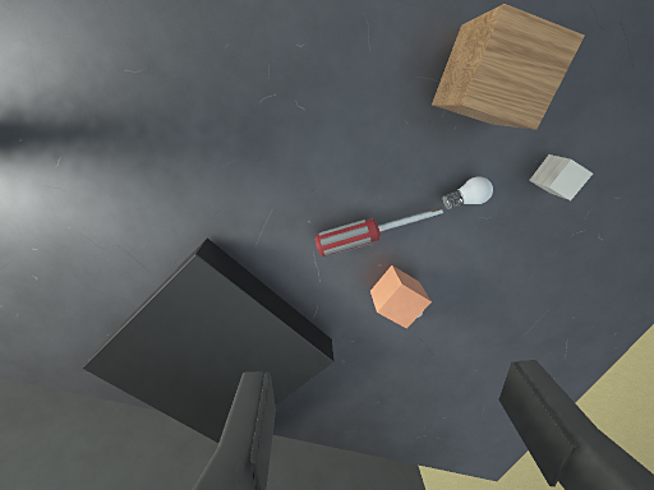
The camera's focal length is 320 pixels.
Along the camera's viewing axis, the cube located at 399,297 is 29.6 centimeters out.
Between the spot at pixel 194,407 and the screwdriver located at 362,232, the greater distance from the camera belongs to the spot at pixel 194,407.
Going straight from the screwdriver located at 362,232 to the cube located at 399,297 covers 7.2 centimeters.
